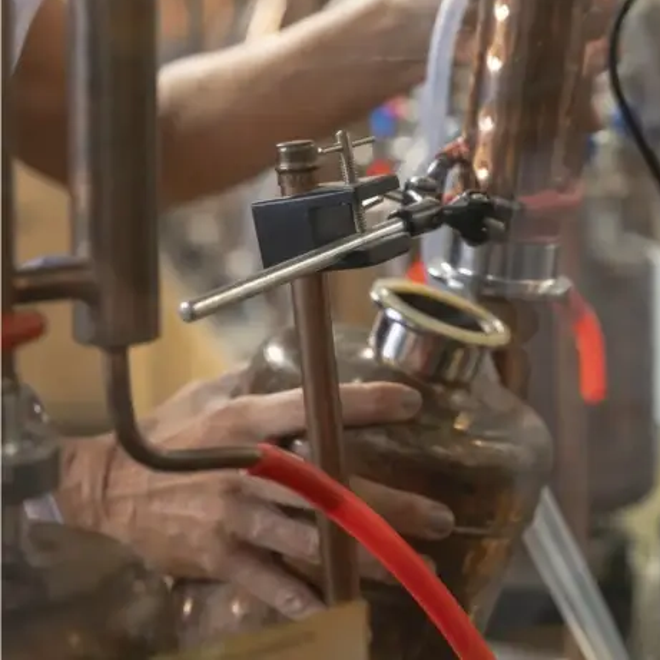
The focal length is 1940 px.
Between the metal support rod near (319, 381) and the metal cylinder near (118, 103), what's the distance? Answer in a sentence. The distance of the metal support rod near (319, 381) from the metal cylinder near (118, 103) is about 6.0 in.
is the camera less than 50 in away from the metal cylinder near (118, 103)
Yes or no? yes
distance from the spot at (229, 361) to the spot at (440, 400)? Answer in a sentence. The spot at (229, 361) and the spot at (440, 400) are 4.5 in apart.
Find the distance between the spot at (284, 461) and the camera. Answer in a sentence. The depth at the spot at (284, 461) is 31.3 in.
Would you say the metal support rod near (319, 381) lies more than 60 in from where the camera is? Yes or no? no
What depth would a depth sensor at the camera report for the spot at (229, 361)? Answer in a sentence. The distance from the camera to the spot at (229, 361) is 35.7 in.
